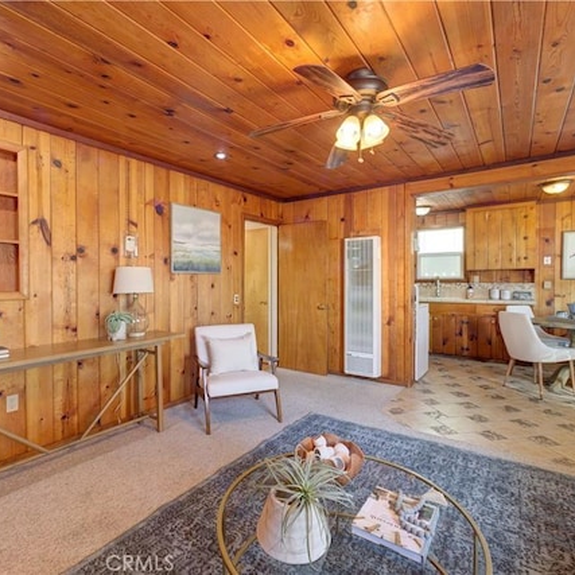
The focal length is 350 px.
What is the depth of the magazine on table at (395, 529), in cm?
133.8
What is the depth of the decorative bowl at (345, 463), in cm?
159.1
